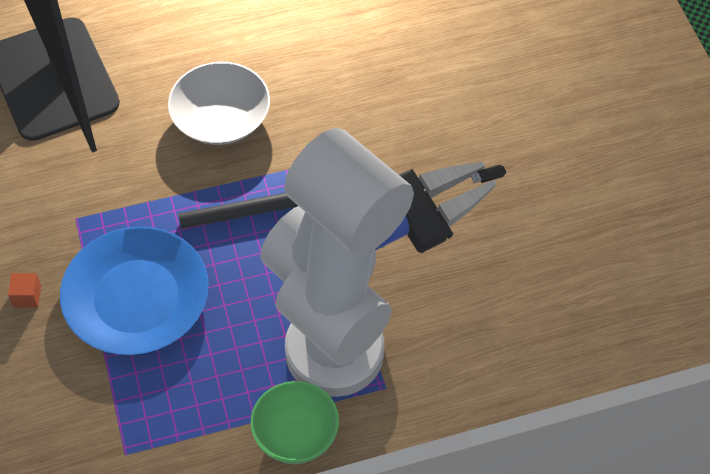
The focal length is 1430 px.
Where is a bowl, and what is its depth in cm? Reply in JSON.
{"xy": [294, 422], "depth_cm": 203.0}
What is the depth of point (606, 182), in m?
2.254
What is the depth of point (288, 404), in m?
2.036
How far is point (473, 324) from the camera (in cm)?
211.8
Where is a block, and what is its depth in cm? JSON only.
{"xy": [24, 290], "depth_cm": 210.8}
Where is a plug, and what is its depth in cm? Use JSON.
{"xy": [489, 174], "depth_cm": 208.6}
